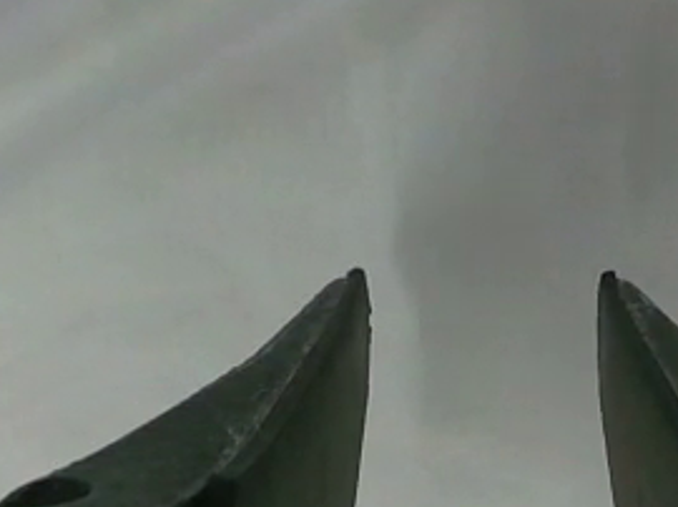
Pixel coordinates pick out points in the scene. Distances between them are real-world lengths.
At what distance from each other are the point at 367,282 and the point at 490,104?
0.128 feet

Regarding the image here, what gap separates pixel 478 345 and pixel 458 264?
0.01 m

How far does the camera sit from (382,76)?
0.540 feet

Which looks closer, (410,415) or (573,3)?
(573,3)

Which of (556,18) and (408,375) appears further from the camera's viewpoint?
(408,375)

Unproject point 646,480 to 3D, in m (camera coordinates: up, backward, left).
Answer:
(-0.024, -0.102, -0.032)

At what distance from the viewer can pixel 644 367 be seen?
0.343 ft

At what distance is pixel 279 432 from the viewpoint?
92 millimetres

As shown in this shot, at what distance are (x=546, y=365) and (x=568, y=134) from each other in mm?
42

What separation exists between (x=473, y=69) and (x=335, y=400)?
6.8 cm

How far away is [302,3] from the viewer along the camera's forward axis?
0.538 ft

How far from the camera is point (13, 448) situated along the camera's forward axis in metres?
0.20

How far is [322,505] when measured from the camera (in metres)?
0.11

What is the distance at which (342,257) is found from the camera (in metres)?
0.18

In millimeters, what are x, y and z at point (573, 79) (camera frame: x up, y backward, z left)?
(29, -157, -39)

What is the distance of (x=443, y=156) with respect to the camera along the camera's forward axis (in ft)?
0.55

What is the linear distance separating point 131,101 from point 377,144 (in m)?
0.04

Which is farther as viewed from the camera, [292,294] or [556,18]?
[292,294]

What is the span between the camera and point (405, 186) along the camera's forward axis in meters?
0.17

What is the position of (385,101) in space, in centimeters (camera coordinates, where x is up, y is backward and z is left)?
(2.6, -16.6, -0.8)

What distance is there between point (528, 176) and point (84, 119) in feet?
0.26
